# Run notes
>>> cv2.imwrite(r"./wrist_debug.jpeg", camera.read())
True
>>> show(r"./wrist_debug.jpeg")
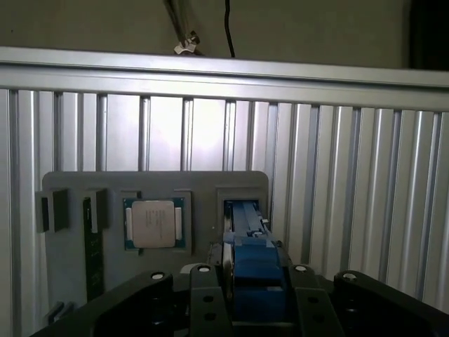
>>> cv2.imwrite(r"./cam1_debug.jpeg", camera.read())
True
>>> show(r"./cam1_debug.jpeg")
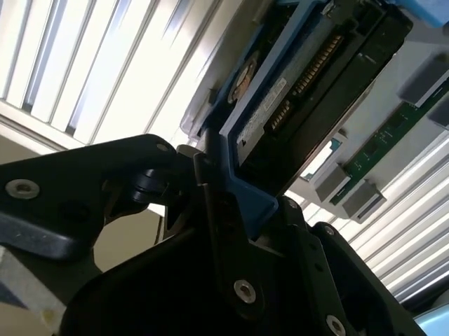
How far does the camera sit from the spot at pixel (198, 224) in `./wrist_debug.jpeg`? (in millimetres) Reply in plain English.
It's 254 mm away.

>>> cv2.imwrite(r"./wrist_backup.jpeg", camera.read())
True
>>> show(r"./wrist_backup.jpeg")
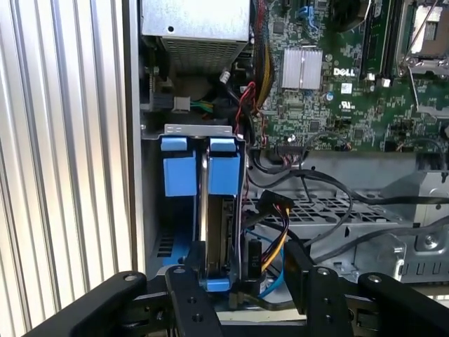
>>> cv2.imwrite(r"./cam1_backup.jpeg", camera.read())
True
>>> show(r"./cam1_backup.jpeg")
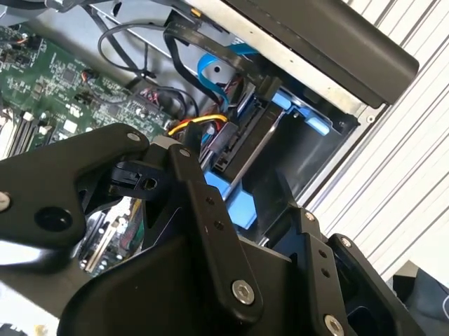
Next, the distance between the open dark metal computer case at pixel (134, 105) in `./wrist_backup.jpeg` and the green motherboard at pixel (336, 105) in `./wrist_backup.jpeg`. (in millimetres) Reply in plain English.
Roughly 253 mm.

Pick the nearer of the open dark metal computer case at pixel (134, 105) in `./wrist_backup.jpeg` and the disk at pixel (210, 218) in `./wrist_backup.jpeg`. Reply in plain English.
It looks like the open dark metal computer case is nearer.

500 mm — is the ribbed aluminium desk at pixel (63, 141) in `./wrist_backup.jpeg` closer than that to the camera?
yes

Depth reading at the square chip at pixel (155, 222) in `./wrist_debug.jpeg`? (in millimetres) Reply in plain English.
I'd estimate 240 mm.

